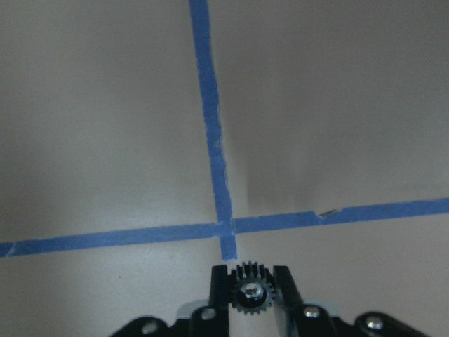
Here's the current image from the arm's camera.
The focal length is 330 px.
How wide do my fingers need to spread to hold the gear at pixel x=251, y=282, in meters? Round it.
about 0.02 m
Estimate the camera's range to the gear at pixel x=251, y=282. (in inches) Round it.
about 5 in
